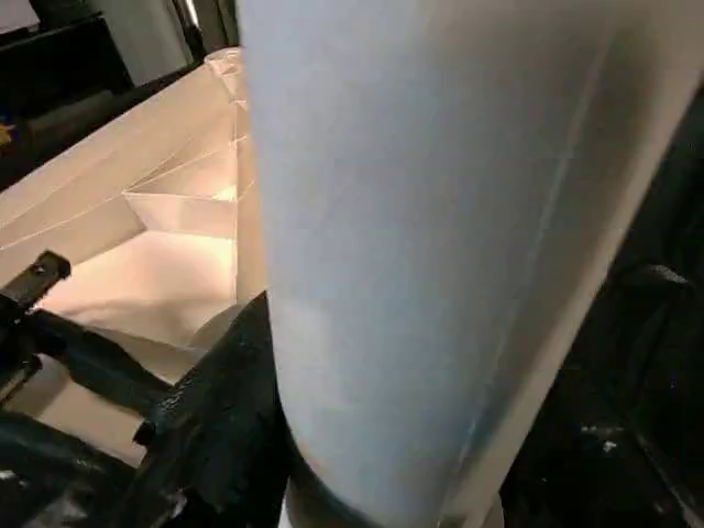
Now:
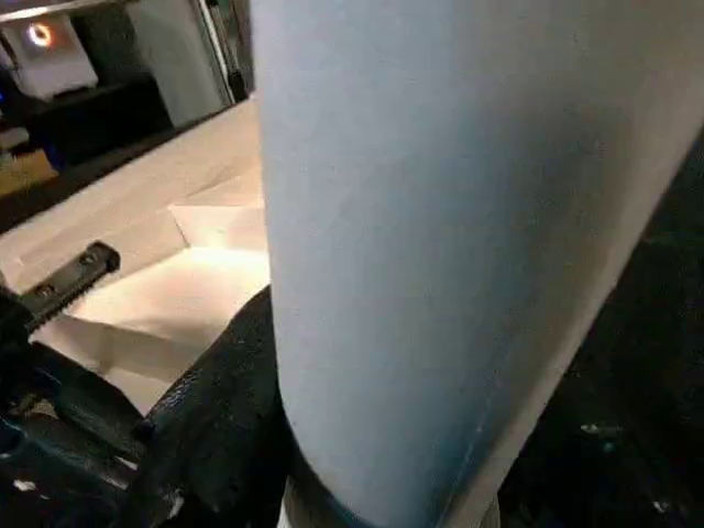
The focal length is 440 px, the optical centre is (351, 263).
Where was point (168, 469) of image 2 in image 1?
on the gripper
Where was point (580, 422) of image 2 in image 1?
on the gripper
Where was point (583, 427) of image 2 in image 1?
on the gripper
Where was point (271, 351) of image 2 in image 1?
on the gripper
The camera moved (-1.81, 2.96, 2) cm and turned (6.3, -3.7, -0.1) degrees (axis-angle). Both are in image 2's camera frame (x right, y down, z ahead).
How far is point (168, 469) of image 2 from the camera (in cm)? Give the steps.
Match in image 1: it moves with the camera, so can't triangulate
Estimated depth ≈ 5.5 cm
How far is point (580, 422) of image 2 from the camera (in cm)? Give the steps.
Match in image 1: it moves with the camera, so can't triangulate
Estimated depth ≈ 6.8 cm
